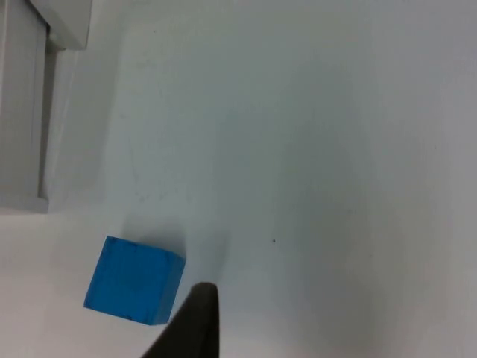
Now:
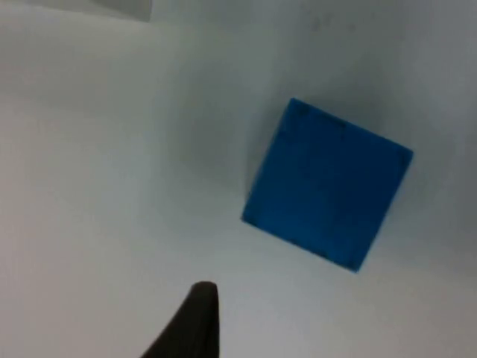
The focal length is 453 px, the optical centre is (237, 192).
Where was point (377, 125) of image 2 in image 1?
[182, 248]
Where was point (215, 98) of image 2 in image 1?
[86, 248]
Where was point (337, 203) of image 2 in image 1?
[135, 287]
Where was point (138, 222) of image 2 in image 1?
[40, 334]
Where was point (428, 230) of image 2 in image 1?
[221, 306]
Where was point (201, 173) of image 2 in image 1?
[80, 295]
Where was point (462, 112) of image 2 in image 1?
[228, 233]
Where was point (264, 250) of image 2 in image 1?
[122, 339]
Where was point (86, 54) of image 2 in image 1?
[11, 237]
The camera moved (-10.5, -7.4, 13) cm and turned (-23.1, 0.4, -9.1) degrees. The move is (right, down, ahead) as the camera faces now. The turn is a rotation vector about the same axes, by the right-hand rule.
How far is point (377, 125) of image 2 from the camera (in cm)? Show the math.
Match in image 1: (182, 248)
Lens distortion: small
With the camera's turn undone = (182, 248) rotated by (23.1, -0.4, 9.1) degrees = (183, 52)
Disparity in x = 183 − 377 = -194 px
Pixels from centre = 183 − 237 = -54 px
Depth = (focal length × move right − pixels from centre × move ahead) ÷ disparity = (453 × (-10.5) − (-54) × 13) ÷ (-194) = (-4756.5 − (-702)) ÷ (-194) = -4054.5 ÷ (-194) = 20.9 cm
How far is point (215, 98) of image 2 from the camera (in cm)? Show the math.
Match in image 1: (86, 248)
Lens distortion: small
With the camera's turn undone = (86, 248) rotated by (23.1, -0.4, 9.1) degrees = (84, 36)
Disparity in x = 84 − 215 = -131 px
Pixels from centre = 84 − 237 = -153 px
Depth = (focal length × move right − pixels from centre × move ahead) ÷ disparity = (453 × (-10.5) − (-153) × 13) ÷ (-131) = (-4756.5 − (-1989)) ÷ (-131) = -2767.5 ÷ (-131) = 21.1 cm
